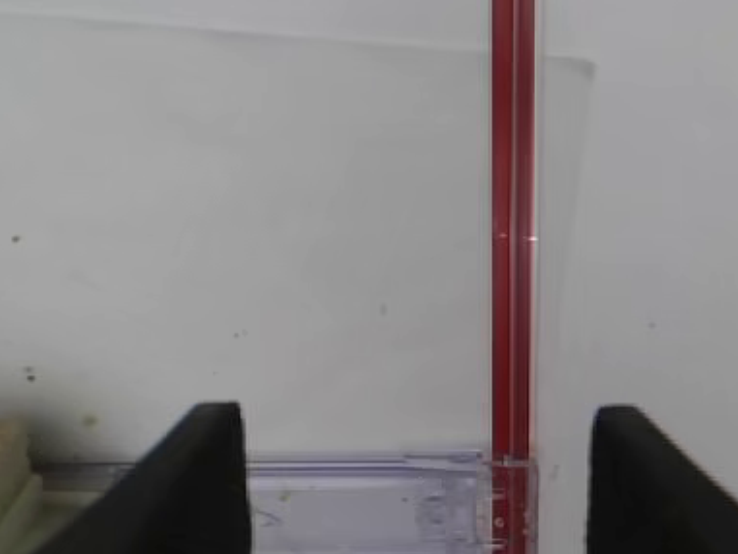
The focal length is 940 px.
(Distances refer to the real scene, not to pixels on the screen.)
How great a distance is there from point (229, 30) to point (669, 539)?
0.176 metres

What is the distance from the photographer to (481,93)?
0.752 feet

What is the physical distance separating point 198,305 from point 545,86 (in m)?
0.107

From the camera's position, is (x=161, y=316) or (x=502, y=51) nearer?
(x=502, y=51)

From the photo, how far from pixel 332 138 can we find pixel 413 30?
0.111 ft

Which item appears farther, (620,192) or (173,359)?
(173,359)

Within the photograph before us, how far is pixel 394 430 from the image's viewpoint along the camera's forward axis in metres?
0.265

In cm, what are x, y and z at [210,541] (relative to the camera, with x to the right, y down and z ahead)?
(-1.7, 2.8, 10.4)

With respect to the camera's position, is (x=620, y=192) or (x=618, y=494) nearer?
(x=618, y=494)

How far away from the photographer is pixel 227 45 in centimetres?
23.0

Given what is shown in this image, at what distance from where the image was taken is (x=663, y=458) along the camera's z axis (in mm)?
100

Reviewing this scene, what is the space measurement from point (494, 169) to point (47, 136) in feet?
0.371

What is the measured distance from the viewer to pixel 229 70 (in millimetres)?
232

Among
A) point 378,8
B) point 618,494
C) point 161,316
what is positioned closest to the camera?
point 618,494

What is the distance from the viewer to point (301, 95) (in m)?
0.233

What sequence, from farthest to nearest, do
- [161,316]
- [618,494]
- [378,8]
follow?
1. [161,316]
2. [378,8]
3. [618,494]

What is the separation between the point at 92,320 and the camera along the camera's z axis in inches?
10.22

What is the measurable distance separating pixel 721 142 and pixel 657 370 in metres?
0.064

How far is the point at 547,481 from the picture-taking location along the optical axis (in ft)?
0.875

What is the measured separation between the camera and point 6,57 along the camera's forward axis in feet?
0.773

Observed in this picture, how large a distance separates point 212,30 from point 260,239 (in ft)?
0.178

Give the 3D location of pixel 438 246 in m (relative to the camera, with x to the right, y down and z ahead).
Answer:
(0.018, -0.008, 0.244)

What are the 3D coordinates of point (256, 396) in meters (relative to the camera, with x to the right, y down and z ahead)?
(-0.031, 0.032, 0.264)
